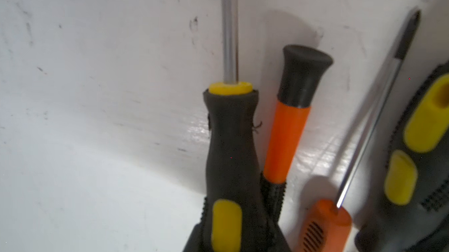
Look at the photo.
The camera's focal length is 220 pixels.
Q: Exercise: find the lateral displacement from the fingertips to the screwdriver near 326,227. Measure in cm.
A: right by 3.7
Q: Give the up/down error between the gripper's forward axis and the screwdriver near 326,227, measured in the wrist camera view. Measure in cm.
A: up by 0.8
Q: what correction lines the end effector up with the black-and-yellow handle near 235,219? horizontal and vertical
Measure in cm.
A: right by 0.1 and up by 2.2
